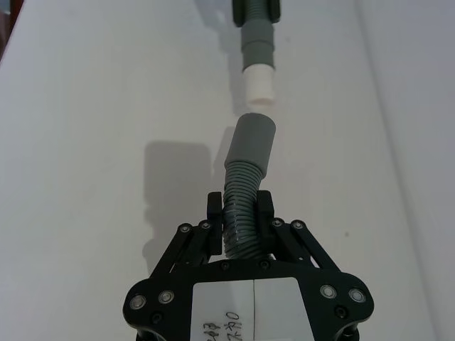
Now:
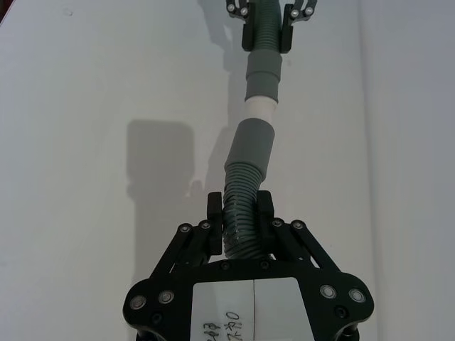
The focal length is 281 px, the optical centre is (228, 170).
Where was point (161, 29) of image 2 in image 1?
[155, 20]
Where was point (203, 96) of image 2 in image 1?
[206, 79]
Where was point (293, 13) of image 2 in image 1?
out of view
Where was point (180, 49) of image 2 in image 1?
[176, 37]
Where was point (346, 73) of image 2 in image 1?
[344, 42]
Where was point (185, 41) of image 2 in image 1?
[180, 29]
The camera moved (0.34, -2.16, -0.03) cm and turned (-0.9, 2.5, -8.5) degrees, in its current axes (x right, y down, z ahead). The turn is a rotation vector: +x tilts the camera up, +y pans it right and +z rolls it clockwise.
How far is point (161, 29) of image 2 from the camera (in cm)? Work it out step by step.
Match in image 1: (155, 20)
Lens distortion: small
Corrected for the turn = (155, 20) rotated by (0.9, -2.5, 8.5) degrees = (165, 2)
Parallax in y = 2 - 29 = -27 px
Pixels from centre = 2 - 170 = -168 px
Depth = (focal length · move down - pixels from centre · move ahead) / parallax = (281 · (-2.16) - (-168) · (-0.03)) / (-27) = (-606.96 - 5.04) / (-27) = -612 / (-27) = 22.7 cm
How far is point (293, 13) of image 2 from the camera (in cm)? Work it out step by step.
Match in image 1: out of view, so can't triangulate
Depth ≈ 18.6 cm
